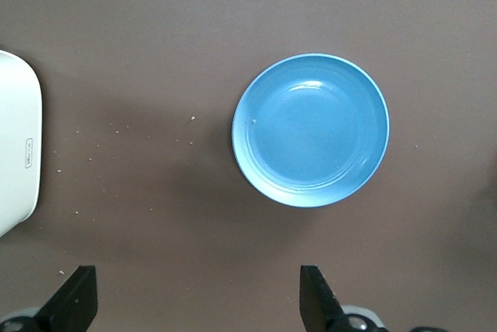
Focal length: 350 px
The span of the blue plate from edge to edge is 19.6 cm.
Relative to the camera, the blue plate sits at a depth of 45.2 cm.
